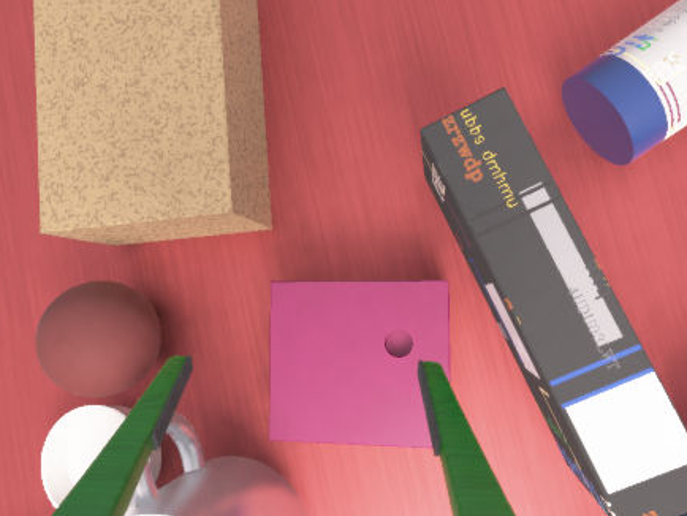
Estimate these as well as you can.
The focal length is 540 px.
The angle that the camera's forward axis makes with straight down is 10°.
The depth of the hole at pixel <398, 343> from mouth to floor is 0.6cm.
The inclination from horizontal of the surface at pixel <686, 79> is 23°.
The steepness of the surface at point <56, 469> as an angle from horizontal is 78°.
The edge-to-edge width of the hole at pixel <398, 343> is 1.2cm.
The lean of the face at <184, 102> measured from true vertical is 90°.
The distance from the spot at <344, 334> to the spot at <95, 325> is 10.6cm.
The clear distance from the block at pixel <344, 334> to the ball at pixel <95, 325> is 5.6cm.
